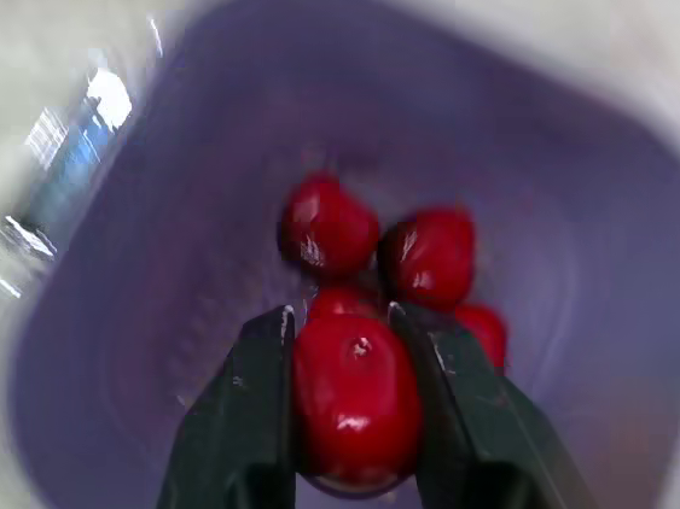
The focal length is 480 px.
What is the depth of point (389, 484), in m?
0.07
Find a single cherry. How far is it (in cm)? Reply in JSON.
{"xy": [355, 399], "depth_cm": 7.1}
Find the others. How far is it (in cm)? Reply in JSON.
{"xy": [325, 226], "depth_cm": 13.9}
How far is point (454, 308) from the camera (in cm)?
14.9
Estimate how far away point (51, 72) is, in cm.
18.1
